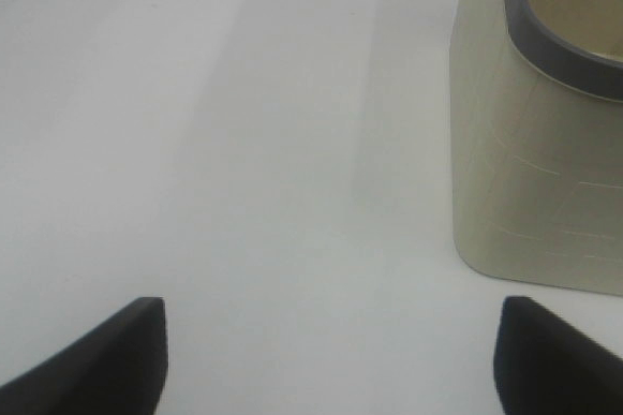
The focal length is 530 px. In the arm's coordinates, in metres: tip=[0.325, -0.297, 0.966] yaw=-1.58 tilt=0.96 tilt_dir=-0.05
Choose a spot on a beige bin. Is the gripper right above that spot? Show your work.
Beige bin: pixel (546, 194)
Where the gripper would land: below the picture
Offset right in the picture: about 0.143 m
Offset up in the picture: about 0.138 m
Picture right, in the arm's axes = (cos(yaw), sin(yaw)) = (cos(-1.58), sin(-1.58)) = (-0.009, -1.000)
Picture up, in the arm's axes = (-sin(yaw), cos(yaw)) = (1.000, -0.009)
Move = offset right * picture right + offset up * picture up = 0.143 * (-0.009, -1.000) + 0.138 * (1.000, -0.009) = (0.137, -0.144) m
Target = tip + move = (0.325, -0.297) + (0.137, -0.144) = (0.462, -0.441) m
Distance to move = sqrt(0.137^2 + (-0.144)^2) = 0.199 m
Lined up (within 0.02 m)? 0.199 >= 0.02, so no
